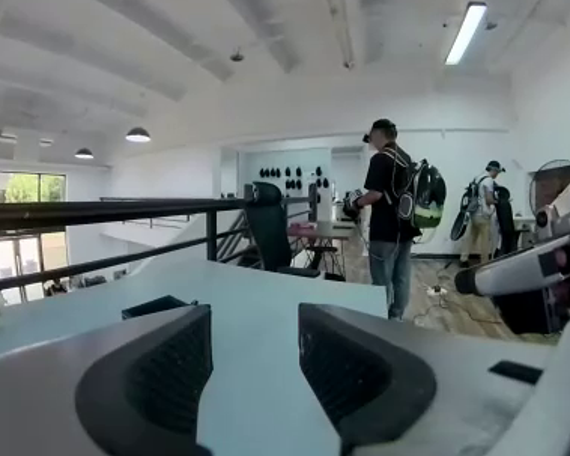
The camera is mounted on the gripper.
Question: Can you tell me which is farther away, the surface at (247, 339) or the surface at (388, 261)?
Answer: The surface at (388, 261)

Question: Can you tell me which is farther away, the surface at (182, 116) or the surface at (348, 134)?
Answer: The surface at (182, 116)

Question: Can you tell me which is farther away, the surface at (373, 21) or the surface at (59, 255)?
Answer: The surface at (59, 255)

Question: distance camera the surface at (158, 154)
(in m)
Answer: 5.66 m

Question: How far off is the surface at (388, 261) from the surface at (348, 134)? (in m)
Answer: 3.16 m

Question: What's the length of the vector from the surface at (59, 255) to the surface at (182, 116)? (in m)
Answer: 5.70 m

Question: Work out how far the surface at (373, 21) is from the surface at (158, 154). (in m)
Answer: 6.02 m

